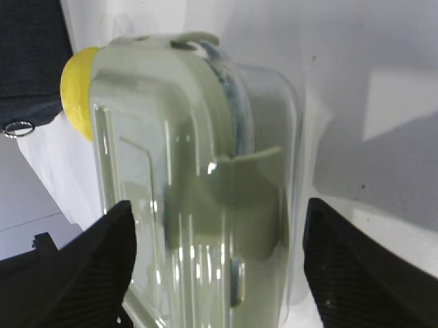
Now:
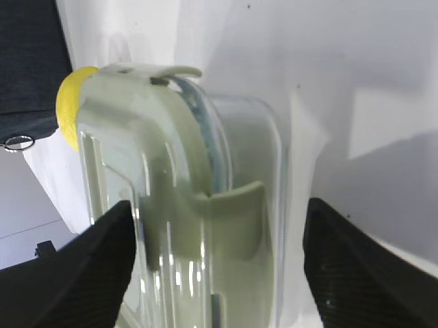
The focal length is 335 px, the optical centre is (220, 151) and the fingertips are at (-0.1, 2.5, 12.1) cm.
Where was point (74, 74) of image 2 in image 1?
[79, 54]
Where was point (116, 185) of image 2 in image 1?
[130, 158]
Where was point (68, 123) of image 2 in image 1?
[73, 103]
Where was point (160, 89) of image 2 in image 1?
[182, 52]
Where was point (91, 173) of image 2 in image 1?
[103, 148]
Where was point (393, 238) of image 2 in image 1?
[410, 217]
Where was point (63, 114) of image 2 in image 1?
[68, 94]
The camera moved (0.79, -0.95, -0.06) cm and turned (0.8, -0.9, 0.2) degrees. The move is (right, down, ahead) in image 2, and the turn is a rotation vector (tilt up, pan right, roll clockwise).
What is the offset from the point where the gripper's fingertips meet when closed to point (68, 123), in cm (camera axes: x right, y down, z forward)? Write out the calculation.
Match in image 1: (73, 103)
Lens distortion: small
With the camera's turn undone = (73, 103) rotated by (-0.8, 0.9, -0.2) degrees = (79, 109)
Disparity in y = 109 - 123 = -14 px
Pixels from centre = 109 - 151 = -42 px
Depth = (focal length × move down - pixels from centre × move ahead) / disparity = (335 × (-0.95) - (-42) × (-0.06)) / (-14) = (-318.25 - 2.52) / (-14) = -320.77 / (-14) = 22.9 cm
Right of the camera = (x - centre x) × depth / focal length = (68 - 220) × 22.9 / 335 = -10.4 cm
Down from the camera = (y - centre y) × depth / focal length = (123 - 151) × 22.9 / 335 = -1.9 cm
Offset = (right, down, depth) - fingertips = (-10.4, -1.9, 22.9) - (-0.1, 2.5, 12.1) = (-10.3, -4.4, 10.8) cm
Between the fingers? no
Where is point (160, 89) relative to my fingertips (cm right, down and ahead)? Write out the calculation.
Match in image 1: (182, 52)
Lens distortion: small
With the camera's turn undone = (182, 52) rotated by (-0.8, 0.9, -0.2) degrees = (187, 57)
Disparity in y = 57 - 89 = -32 px
Pixels from centre = 57 - 151 = -94 px
Depth = (focal length × move down - pixels from centre × move ahead) / disparity = (335 × (-0.95) - (-94) × (-0.06)) / (-32) = (-318.25 - 5.64) / (-32) = -323.89 / (-32) = 10.1 cm
Right of the camera = (x - centre x) × depth / focal length = (160 - 220) × 10.1 / 335 = -1.8 cm
Down from the camera = (y - centre y) × depth / focal length = (89 - 151) × 10.1 / 335 = -1.9 cm
Offset = (right, down, depth) - fingertips = (-1.8, -1.9, 10.1) - (-0.1, 2.5, 12.1) = (-1.7, -4.4, -2.0) cm
Between the fingers? no
